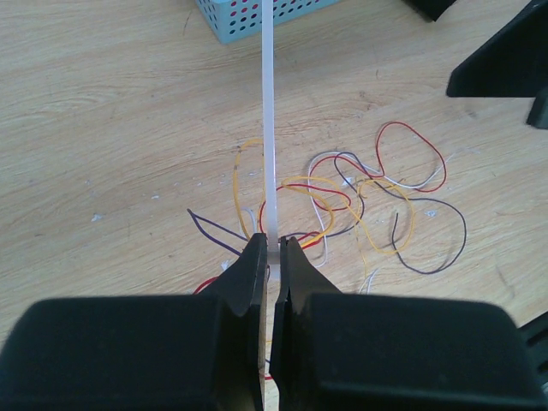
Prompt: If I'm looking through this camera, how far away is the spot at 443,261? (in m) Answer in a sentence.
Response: In camera coordinates, the spot at 443,261 has a depth of 0.411 m.

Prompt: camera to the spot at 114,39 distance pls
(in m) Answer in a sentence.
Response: Along the camera's viewing axis, the spot at 114,39 is 0.430 m out.

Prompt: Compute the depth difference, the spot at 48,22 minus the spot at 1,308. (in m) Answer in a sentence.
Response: From the viewpoint, the spot at 48,22 is farther than the spot at 1,308 by approximately 0.088 m.

